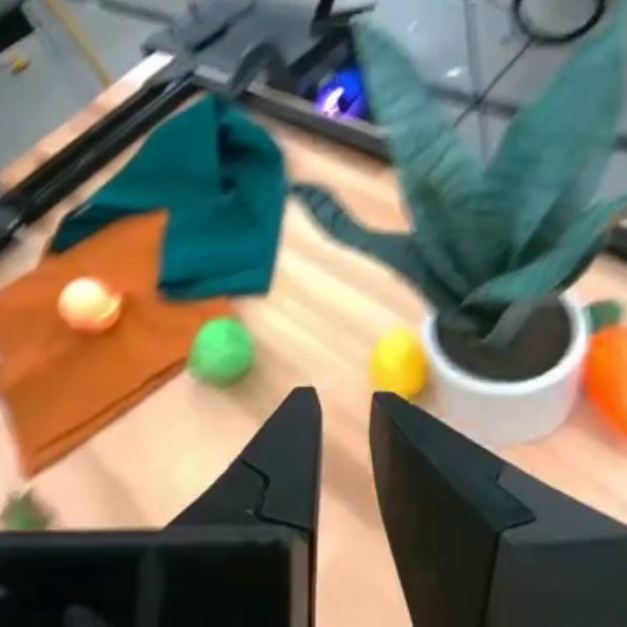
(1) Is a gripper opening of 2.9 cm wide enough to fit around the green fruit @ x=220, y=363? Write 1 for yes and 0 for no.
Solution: 0
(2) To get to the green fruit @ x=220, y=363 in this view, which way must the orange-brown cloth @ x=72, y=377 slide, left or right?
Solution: Right
